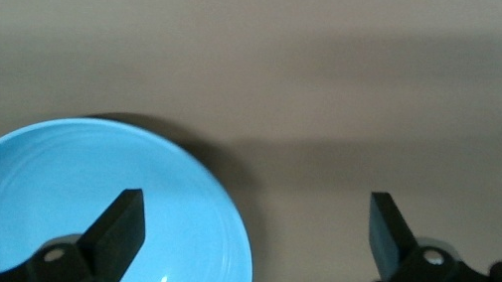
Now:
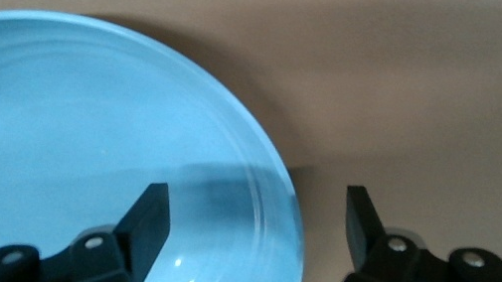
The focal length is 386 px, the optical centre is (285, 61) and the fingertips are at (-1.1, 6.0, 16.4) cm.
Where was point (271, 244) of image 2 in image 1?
[235, 262]
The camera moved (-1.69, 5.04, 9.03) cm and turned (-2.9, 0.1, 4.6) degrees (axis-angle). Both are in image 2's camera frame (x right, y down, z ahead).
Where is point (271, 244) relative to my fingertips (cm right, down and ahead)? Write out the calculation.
Same point in image 1: (235, 262)
Lens distortion: too large to triangulate
Estimated depth ≈ 17.1 cm
Right of the camera = (x - centre x) * depth / focal length = (271 - 285) * 17.1 / 386 = -0.6 cm
Down from the camera = (y - centre y) * depth / focal length = (244 - 61) * 17.1 / 386 = 8.1 cm
Offset = (right, down, depth) - fingertips = (-0.6, 8.1, 17.1) - (-1.1, 6.0, 16.4) = (0.5, 2.1, 0.7) cm
Between the fingers? no
